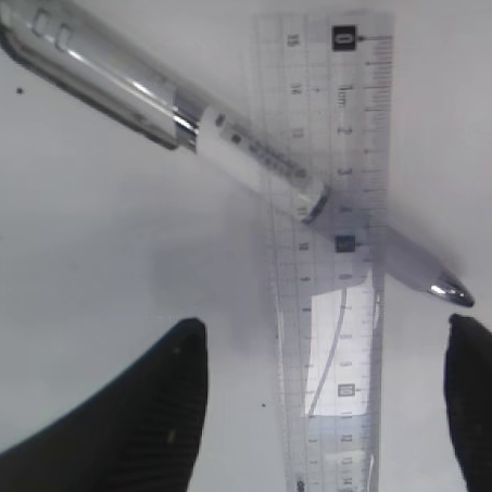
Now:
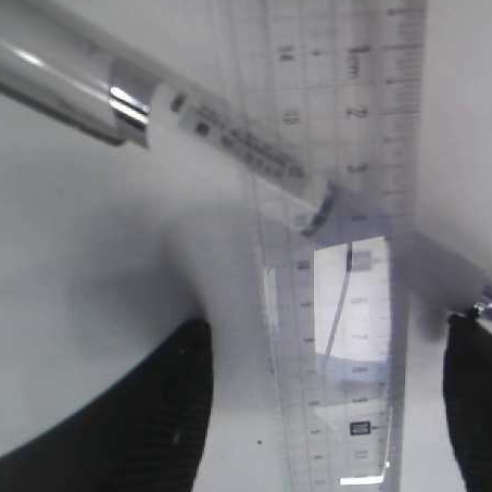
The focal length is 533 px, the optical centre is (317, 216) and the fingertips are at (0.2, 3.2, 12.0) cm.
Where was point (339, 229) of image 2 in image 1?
[331, 219]
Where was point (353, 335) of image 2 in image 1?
[341, 305]
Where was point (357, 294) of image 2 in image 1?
[344, 271]
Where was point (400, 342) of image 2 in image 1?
[378, 313]
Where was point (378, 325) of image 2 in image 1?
[360, 297]
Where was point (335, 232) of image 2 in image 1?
[327, 221]
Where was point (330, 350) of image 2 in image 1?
[323, 320]
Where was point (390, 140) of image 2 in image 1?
[368, 151]
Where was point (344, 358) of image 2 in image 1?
[334, 325]
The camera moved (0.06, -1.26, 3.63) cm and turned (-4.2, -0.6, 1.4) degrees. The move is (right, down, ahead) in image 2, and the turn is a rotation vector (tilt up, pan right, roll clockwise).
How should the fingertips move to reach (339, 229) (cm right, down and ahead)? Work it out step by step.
Match in image 1: (331, 219)
Lens distortion: small
With the camera's turn undone = (331, 219) rotated by (4.2, 0.6, -1.4) degrees = (336, 179)
Shift in y = 179 - 229 = -50 px
Pixels from centre = 179 - 216 = -37 px
Depth = (focal length * move down - pixels from centre * move ahead) / shift = (533 * (-1.26) - (-37) * 3.63) / (-50) = (-671.58 - (-134.31)) / (-50) = -537.27 / (-50) = 10.7 cm
Right of the camera = (x - centre x) * depth / focal length = (339 - 317) * 10.7 / 533 = 0.4 cm
Down from the camera = (y - centre y) * depth / focal length = (229 - 216) * 10.7 / 533 = 0.3 cm
From the fingertips = (right, down, depth) - fingertips = (0.4, 0.3, 10.7) - (0.2, 3.2, 12.0) = (0.2, -2.9, -1.3) cm
Would closing now pinch that exact spot? no
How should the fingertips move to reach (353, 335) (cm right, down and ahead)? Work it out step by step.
Match in image 1: (341, 305)
Lens distortion: small
With the camera's turn undone = (341, 305) rotated by (4.2, 0.6, -1.4) degrees = (348, 265)
Shift in y = 265 - 335 = -70 px
Pixels from centre = 265 - 216 = 49 px
Depth = (focal length * move down - pixels from centre * move ahead) / shift = (533 * (-1.26) - 49 * 3.63) / (-70) = (-671.58 - 177.87) / (-70) = -849.45 / (-70) = 12.1 cm
Right of the camera = (x - centre x) * depth / focal length = (353 - 317) * 12.1 / 533 = 0.8 cm
Down from the camera = (y - centre y) * depth / focal length = (335 - 216) * 12.1 / 533 = 2.7 cm
From the fingertips = (right, down, depth) - fingertips = (0.8, 2.7, 12.1) - (0.2, 3.2, 12.0) = (0.6, -0.5, 0.1) cm
Would closing now pinch that exact spot? yes
